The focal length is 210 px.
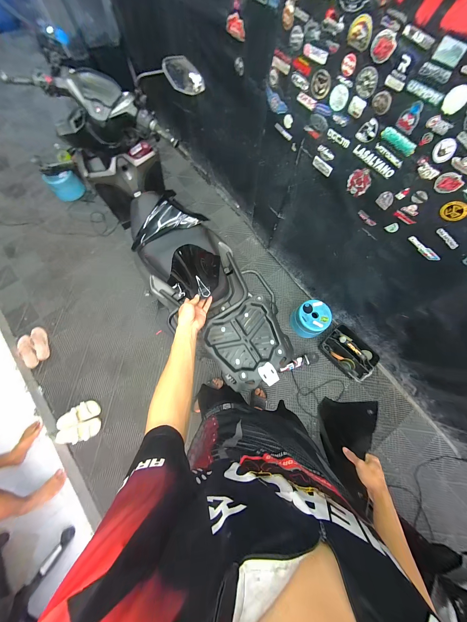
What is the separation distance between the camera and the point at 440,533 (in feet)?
4.015

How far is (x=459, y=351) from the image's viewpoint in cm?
103.0

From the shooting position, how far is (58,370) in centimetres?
148.7

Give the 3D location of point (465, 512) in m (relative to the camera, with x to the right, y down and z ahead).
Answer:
(1.408, 1.222, 1.275)

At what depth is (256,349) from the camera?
66.5cm

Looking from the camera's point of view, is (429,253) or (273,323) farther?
(429,253)

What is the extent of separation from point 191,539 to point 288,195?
140.5 centimetres

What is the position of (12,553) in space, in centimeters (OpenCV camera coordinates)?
(-112.0, 123.2, 106.9)

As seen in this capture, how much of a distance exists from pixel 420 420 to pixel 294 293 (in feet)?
3.955

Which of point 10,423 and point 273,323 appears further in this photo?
point 10,423

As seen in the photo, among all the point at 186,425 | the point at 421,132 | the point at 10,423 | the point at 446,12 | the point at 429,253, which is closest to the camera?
the point at 186,425

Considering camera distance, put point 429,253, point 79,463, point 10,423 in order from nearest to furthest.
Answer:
1. point 429,253
2. point 79,463
3. point 10,423

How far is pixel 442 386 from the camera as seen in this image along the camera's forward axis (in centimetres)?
124.9

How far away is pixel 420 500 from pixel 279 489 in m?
1.717

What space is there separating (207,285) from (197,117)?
1.634 meters

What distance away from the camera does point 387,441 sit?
53.66 inches

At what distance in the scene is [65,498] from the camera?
1211 millimetres

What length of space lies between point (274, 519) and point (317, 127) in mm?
1221

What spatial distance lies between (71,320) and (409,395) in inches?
97.95

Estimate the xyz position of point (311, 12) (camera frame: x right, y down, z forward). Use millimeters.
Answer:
(253, -969, 682)

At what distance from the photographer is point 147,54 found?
1.555 metres

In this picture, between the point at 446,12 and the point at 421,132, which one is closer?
the point at 446,12

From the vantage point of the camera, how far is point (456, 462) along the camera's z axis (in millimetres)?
1332
